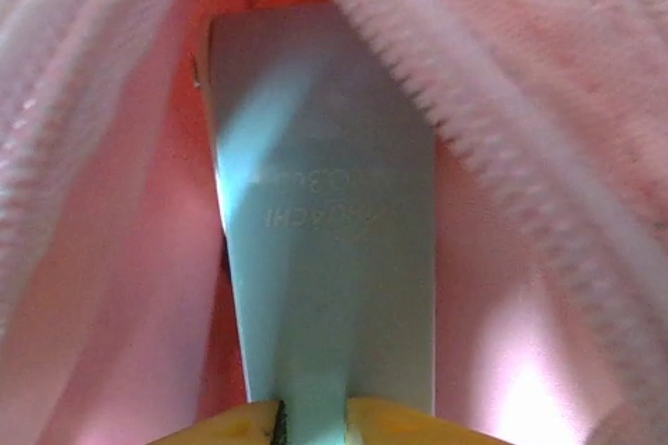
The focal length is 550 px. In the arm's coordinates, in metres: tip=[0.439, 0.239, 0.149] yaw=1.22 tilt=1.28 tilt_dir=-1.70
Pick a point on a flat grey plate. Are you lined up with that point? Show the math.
Flat grey plate: at (327, 228)
Going straight down, the gripper lands at: (386, 401)
Gap right in the picture ≈ -0.016 m
Gap up in the picture ≈ 0.028 m
Picture right, in the arm's axes = (cos(yaw), sin(yaw)) = (cos(1.22), sin(1.22)) = (0.344, 0.939)
Picture up, in the arm's axes = (-sin(yaw), cos(yaw)) = (-0.939, 0.344)
Move = gap right × picture right + gap up × picture up = -0.016 × (0.344, 0.939) + 0.028 × (-0.939, 0.344) = (-0.032, -0.005) m
Target = tip + move = (0.439, 0.239) + (-0.032, -0.005) = (0.407, 0.234) m
Length of the move = √((-0.032)² + (-0.005)²) = 0.032 m
Lined up (within 0.02 m)? 0.032 ≥ 0.02, so no
